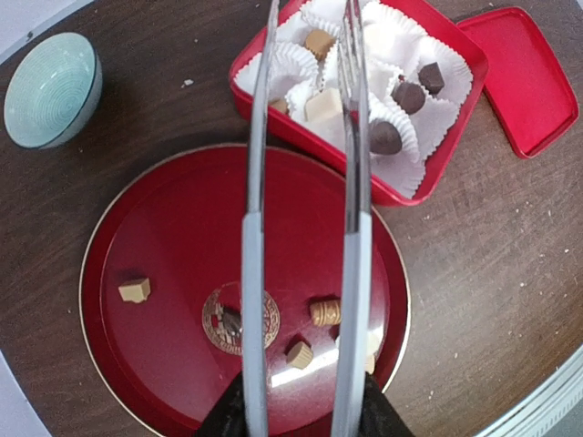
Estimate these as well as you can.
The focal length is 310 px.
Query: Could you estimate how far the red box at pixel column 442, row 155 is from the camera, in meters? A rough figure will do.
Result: 0.24
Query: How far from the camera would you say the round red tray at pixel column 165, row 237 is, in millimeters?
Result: 255
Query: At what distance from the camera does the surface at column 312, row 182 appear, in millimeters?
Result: 266
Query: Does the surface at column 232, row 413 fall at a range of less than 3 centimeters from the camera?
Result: no
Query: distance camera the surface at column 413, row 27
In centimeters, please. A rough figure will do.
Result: 25
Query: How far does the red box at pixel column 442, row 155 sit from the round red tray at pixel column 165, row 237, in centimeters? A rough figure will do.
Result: 25
